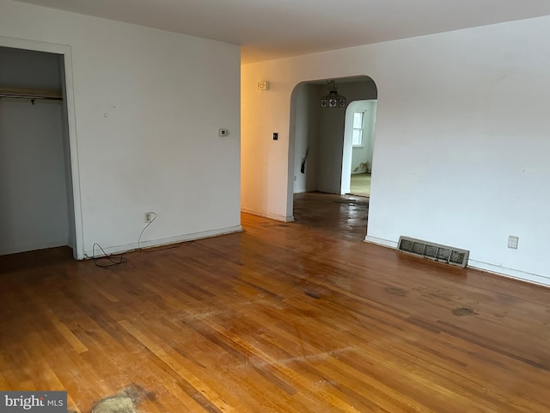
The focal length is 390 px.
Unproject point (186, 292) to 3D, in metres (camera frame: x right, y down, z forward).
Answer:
(-0.76, 0.74, 3.36)

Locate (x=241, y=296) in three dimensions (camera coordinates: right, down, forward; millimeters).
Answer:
(-285, 753, 3301)

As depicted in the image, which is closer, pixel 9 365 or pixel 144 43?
pixel 9 365

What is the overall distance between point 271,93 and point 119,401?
5031 millimetres

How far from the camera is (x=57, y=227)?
4648 millimetres

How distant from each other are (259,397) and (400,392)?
756mm

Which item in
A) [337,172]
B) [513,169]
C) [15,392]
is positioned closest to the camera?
[15,392]

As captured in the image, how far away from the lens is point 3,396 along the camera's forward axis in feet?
6.56

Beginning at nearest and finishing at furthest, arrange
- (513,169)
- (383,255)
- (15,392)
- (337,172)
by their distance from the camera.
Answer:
(15,392), (513,169), (383,255), (337,172)

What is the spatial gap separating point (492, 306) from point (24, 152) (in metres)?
4.86

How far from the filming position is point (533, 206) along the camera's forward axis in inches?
148

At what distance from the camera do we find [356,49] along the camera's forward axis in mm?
4922

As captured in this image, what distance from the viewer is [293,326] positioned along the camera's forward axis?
9.19ft

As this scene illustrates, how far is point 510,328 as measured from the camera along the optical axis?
290cm

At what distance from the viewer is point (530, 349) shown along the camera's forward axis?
8.54 ft

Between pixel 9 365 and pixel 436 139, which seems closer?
pixel 9 365

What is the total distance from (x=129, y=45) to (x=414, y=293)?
12.4ft

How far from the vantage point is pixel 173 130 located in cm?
467

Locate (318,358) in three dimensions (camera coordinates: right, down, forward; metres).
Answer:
(0.27, 0.93, 2.41)

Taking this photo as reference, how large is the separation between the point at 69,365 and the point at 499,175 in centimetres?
400

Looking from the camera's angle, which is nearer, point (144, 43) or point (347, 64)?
point (144, 43)

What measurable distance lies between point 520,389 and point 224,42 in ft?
15.0

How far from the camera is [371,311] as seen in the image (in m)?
3.09
